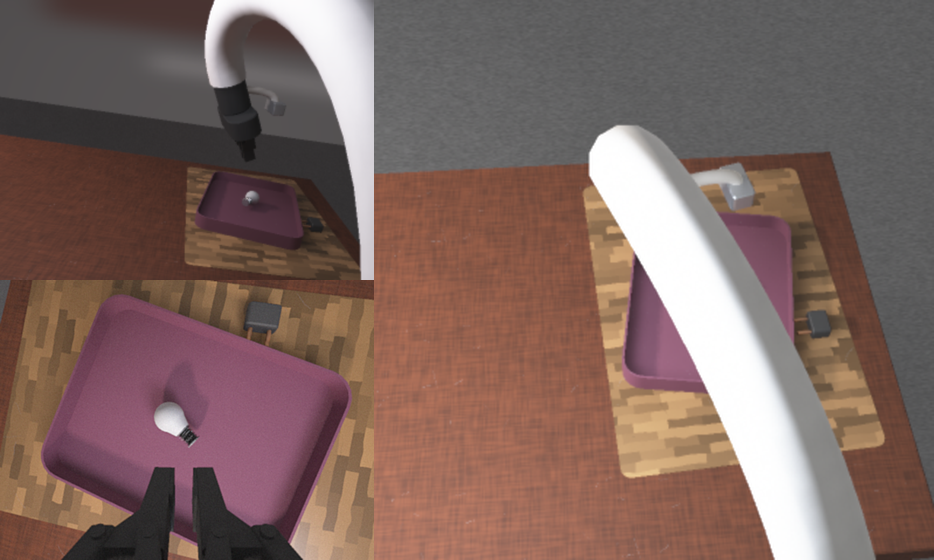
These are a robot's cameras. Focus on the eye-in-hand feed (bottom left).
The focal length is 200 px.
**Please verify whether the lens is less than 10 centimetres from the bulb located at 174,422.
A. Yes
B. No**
B.

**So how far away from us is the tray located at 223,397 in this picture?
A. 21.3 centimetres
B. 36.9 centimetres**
A.

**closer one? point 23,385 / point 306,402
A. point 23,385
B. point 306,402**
B.

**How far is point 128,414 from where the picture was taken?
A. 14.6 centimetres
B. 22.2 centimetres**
B.

